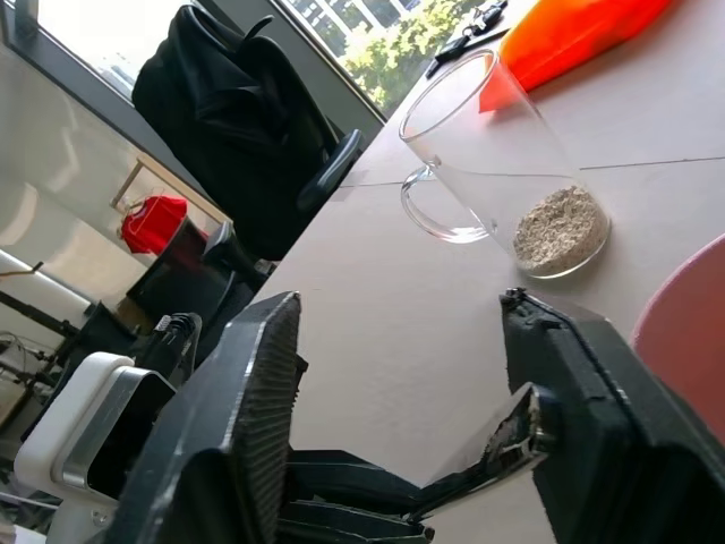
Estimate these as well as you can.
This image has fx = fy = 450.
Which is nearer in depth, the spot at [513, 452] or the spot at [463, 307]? the spot at [513, 452]
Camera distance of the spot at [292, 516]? 13 cm
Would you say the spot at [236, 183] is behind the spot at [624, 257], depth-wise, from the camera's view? yes
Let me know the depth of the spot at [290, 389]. 8 cm
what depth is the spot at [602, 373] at 6 cm
